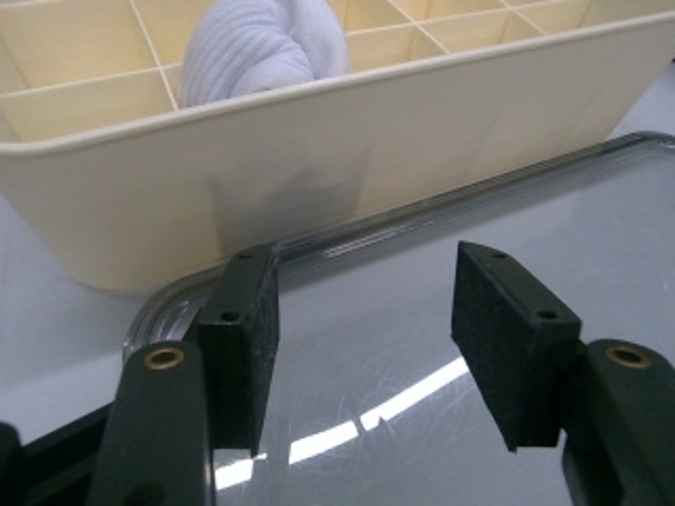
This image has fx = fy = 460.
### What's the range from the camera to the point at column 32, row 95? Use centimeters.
Approximately 15.4 centimeters.

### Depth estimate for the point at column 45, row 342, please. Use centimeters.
About 15.3 centimeters.

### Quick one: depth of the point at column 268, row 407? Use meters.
Estimated at 0.148 meters.

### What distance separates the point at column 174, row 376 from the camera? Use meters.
Maybe 0.065 meters.

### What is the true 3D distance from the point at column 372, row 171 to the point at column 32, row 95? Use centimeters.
Roughly 12.2 centimeters in a straight line.

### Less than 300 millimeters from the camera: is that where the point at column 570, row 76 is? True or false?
True

